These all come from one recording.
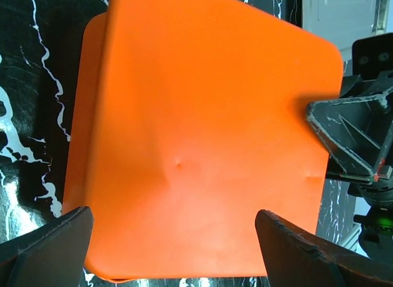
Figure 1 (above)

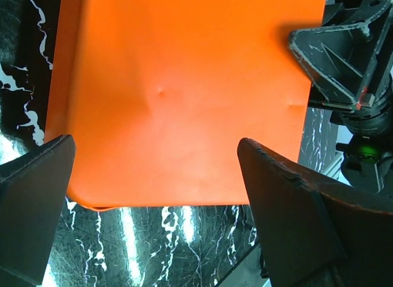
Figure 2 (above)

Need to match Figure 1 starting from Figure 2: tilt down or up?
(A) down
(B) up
B
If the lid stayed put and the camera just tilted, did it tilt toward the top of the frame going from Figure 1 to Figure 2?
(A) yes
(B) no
B
